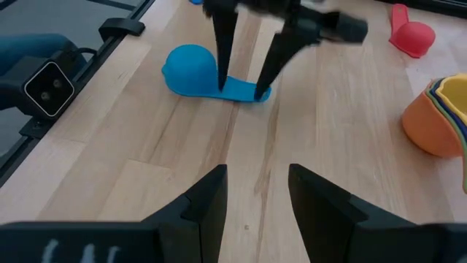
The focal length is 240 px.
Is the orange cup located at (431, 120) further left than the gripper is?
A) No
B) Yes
A
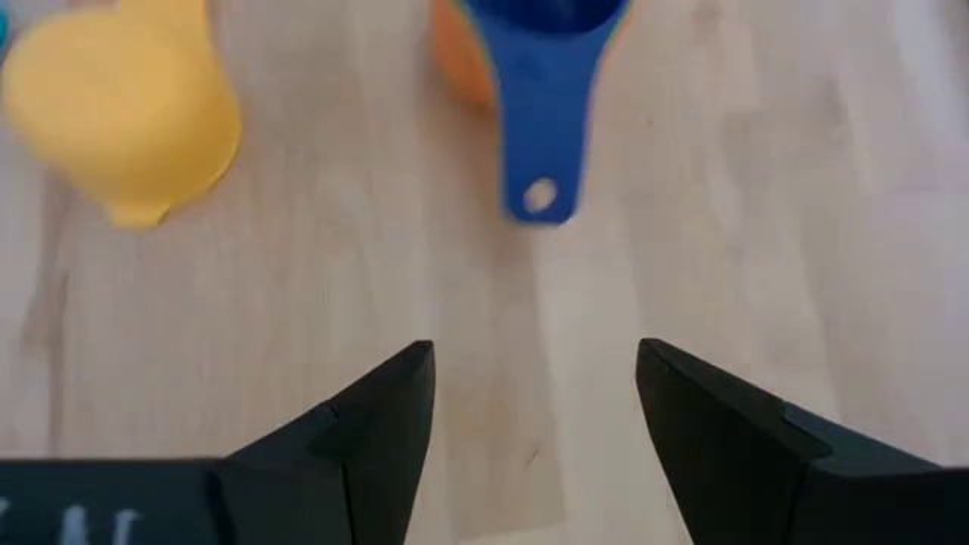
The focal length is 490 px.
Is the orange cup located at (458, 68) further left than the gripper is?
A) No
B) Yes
B
